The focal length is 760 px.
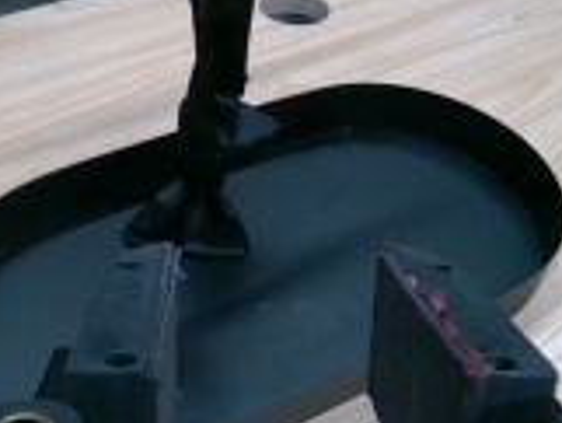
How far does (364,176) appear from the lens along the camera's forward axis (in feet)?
1.354

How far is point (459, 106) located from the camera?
1.378ft

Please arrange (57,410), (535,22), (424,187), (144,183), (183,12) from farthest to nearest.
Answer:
(535,22) → (183,12) → (424,187) → (144,183) → (57,410)

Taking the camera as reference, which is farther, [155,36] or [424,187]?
[155,36]

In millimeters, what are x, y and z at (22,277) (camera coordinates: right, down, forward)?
(-118, 30, 333)

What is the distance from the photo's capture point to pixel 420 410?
88 mm

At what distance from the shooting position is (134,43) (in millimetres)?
491

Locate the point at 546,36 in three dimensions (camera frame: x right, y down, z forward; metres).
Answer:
(0.179, -0.119, 0.550)

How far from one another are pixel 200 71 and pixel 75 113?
0.537ft

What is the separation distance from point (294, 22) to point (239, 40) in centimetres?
25.6

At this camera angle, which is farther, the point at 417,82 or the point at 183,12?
the point at 183,12

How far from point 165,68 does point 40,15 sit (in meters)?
0.104

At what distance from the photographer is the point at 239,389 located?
0.999 feet

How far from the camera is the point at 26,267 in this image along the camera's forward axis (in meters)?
0.338

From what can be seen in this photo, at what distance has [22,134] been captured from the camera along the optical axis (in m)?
0.412

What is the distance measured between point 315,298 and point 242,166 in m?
0.096

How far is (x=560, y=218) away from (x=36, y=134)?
0.274m

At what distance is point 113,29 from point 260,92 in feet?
0.379

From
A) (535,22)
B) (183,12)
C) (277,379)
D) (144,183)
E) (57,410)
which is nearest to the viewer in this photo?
(57,410)

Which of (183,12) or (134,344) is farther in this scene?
(183,12)

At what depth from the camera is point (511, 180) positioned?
0.413m

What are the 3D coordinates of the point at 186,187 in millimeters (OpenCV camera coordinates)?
(-38, -9, 298)

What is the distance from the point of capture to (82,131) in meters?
0.419
